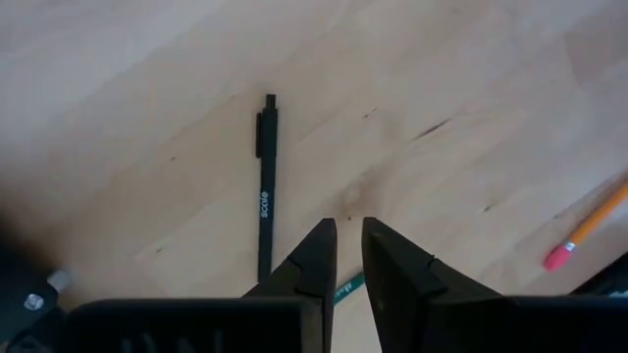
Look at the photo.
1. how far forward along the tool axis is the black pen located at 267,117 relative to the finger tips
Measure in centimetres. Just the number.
11.2
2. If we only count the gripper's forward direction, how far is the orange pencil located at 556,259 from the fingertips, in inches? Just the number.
6.0
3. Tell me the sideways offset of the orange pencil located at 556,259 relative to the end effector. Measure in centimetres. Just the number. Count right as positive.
21.0
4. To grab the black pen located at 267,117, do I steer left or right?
left
